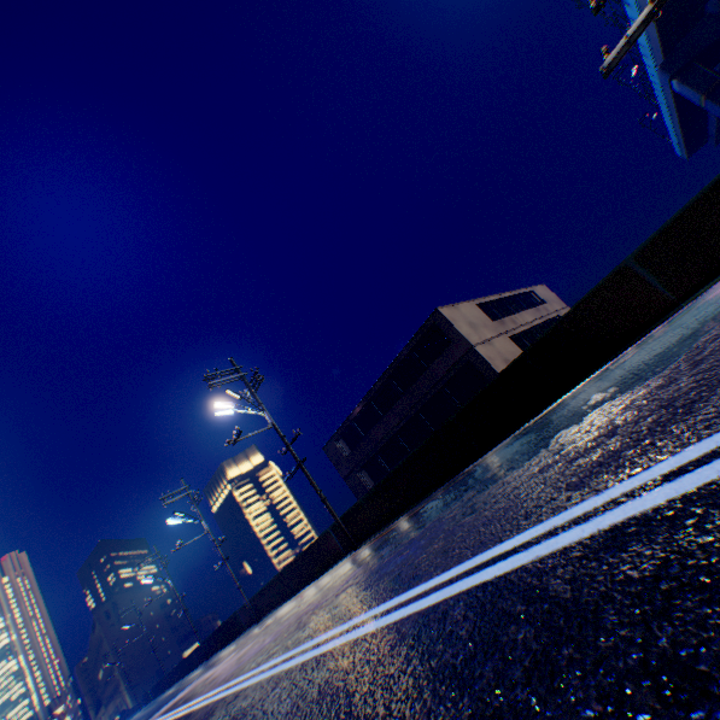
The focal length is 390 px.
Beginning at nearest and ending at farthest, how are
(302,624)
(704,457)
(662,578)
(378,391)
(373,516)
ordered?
(662,578) < (704,457) < (302,624) < (373,516) < (378,391)

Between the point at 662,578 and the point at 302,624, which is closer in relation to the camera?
the point at 662,578

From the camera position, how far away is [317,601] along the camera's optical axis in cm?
723

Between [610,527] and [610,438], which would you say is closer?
[610,527]

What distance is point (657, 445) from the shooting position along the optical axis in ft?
5.87

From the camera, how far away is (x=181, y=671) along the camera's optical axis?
3729 centimetres

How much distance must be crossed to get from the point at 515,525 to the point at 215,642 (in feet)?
116

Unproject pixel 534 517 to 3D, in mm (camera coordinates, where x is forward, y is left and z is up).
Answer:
(2162, -992, -893)

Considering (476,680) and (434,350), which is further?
(434,350)

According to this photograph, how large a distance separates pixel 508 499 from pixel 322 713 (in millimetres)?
1952

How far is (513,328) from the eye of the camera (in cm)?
2552

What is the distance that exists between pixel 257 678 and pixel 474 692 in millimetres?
4235

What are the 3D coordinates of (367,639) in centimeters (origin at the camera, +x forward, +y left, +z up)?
(241, -5, -176)

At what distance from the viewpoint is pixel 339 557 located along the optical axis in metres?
16.0

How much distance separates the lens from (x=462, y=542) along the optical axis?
2932 mm

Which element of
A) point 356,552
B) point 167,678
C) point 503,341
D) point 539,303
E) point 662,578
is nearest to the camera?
point 662,578

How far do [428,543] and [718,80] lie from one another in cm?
4469

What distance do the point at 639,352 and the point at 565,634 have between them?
5867mm

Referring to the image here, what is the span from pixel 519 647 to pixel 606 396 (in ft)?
12.7

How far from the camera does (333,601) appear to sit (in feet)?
18.0

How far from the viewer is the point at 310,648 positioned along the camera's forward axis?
3537 millimetres

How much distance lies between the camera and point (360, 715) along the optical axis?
4.97ft

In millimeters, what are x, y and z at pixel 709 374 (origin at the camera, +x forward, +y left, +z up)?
(2198, -2020, -84)
